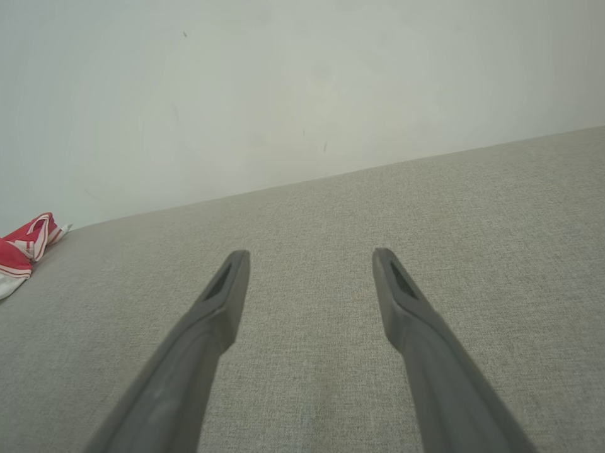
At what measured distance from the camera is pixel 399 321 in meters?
0.080

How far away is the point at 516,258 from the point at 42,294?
1.637 feet

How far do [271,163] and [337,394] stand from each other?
0.528m

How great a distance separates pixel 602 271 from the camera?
0.177 metres

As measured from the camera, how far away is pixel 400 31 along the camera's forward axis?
1.606 ft

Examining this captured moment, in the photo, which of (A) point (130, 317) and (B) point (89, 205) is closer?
(A) point (130, 317)

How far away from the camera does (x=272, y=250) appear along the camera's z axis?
30.2 centimetres

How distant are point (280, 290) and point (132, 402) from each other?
0.192 metres

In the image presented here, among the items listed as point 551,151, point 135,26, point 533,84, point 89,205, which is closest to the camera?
point 551,151

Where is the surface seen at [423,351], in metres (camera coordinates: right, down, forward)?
(0.029, 0.030, 0.069)

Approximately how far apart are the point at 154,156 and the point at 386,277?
0.704m

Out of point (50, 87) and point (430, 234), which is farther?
point (50, 87)

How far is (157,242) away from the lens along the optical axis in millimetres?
396

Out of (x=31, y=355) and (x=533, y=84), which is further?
(x=533, y=84)

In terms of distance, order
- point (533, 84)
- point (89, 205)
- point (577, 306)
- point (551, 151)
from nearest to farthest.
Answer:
point (577, 306), point (551, 151), point (533, 84), point (89, 205)

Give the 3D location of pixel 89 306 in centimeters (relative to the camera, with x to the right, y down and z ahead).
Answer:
(-21.5, 8.2, 31.4)

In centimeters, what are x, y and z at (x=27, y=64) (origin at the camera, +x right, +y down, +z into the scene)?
(-55.1, -32.5, 64.4)

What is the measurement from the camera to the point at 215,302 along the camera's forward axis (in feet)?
0.282

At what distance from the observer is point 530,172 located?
0.299 meters

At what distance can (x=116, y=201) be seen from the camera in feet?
2.509

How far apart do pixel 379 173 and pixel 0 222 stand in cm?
106.6

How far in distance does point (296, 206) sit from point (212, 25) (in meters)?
0.380

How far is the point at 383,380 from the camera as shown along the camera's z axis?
0.545 ft
